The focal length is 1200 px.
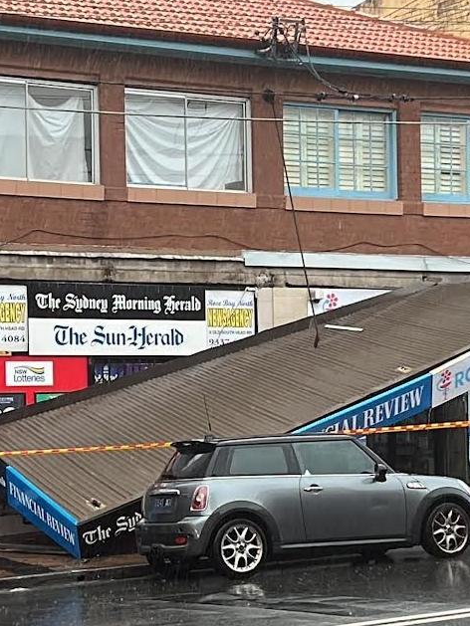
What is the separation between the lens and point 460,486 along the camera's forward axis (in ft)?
44.9

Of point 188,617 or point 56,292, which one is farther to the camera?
point 56,292

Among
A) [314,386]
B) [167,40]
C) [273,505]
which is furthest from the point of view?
[167,40]

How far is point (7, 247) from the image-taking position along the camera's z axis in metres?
18.5

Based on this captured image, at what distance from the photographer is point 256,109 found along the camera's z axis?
2075cm

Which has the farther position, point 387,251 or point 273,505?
point 387,251

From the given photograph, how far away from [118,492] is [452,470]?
29.2 feet

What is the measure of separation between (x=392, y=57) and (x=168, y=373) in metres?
7.25

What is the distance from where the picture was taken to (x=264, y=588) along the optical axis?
11652 millimetres

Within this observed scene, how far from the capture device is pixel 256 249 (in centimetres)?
2047

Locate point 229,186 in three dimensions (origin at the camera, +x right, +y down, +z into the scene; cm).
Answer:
(-9, -219, 2073)

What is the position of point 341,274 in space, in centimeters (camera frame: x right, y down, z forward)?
(186, -68, 2103)

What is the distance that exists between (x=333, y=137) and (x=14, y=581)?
1114 cm

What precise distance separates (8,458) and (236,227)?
21.4ft

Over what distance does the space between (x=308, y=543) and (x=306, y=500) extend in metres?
0.47

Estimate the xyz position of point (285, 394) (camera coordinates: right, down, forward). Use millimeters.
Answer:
(685, 1112, 16346)

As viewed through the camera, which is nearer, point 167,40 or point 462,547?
point 462,547

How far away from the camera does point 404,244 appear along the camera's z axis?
21.7 meters

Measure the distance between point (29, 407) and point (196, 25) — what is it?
7464 mm

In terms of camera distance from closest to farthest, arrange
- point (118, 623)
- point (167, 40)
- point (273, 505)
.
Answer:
1. point (118, 623)
2. point (273, 505)
3. point (167, 40)

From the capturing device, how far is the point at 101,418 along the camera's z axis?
16.9 m

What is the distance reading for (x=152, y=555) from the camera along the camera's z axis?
13.0m

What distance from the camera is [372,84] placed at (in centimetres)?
2172
